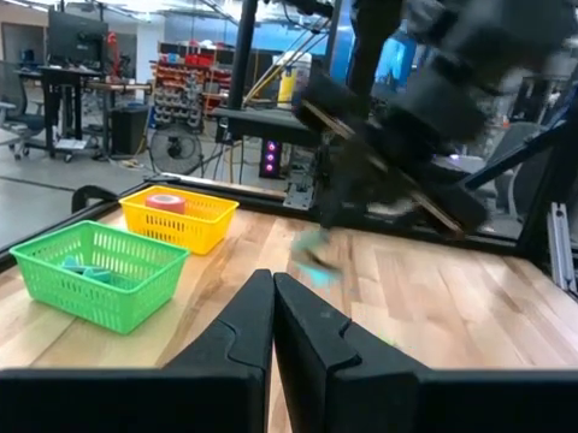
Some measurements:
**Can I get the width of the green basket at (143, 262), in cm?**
Roughly 18.7 centimetres

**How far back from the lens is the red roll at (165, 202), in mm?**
Roughly 672 millimetres

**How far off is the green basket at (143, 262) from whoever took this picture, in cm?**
Roughly 52.0 centimetres

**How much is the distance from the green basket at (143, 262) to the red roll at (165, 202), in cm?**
Roughly 17.5 centimetres

